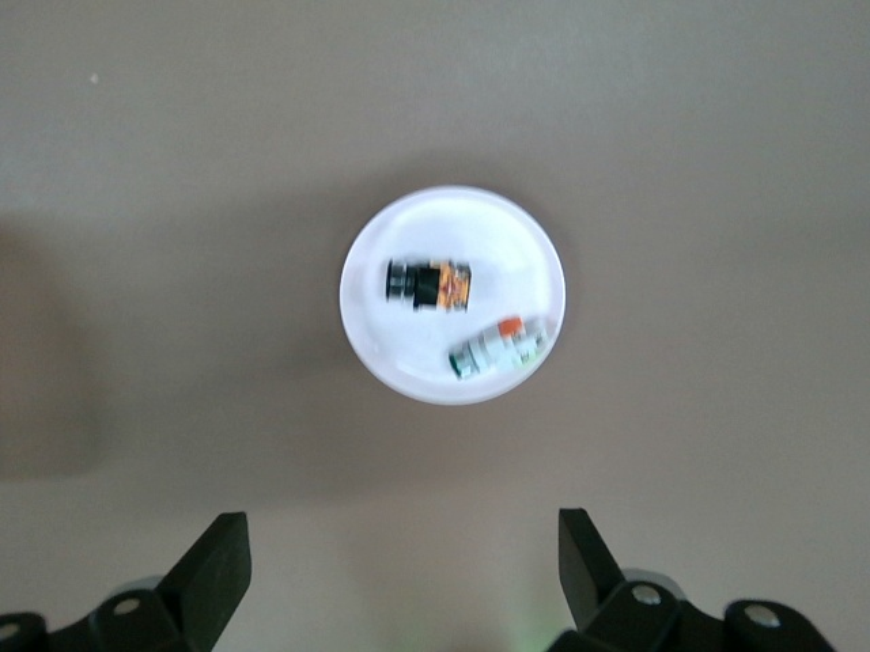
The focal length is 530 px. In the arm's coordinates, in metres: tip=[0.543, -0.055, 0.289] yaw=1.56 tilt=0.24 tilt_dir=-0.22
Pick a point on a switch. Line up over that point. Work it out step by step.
Switch: at (427, 284)
Spot straight below the gripper: (437, 282)
Error right in the image ~ -0.009 m
Error up in the image ~ -0.002 m
Image right, in the arm's axes = (cos(yaw), sin(yaw)) = (cos(1.56), sin(1.56)) = (0.011, 1.000)
Image up, in the arm's axes = (-sin(yaw), cos(yaw)) = (-1.000, 0.011)
Move = error right * image right + error up * image up = -0.009 * (0.011, 1.000) + (-0.002) * (-1.000, 0.011) = (0.002, -0.009) m
Target = tip + move = (0.543, -0.055) + (0.002, -0.009) = (0.545, -0.064) m
Distance to move = sqrt(0.002**2 + (-0.009)**2) = 0.009 m
Lined up to begin with (within 0.02 m)? 0.009 < 0.02, so yes
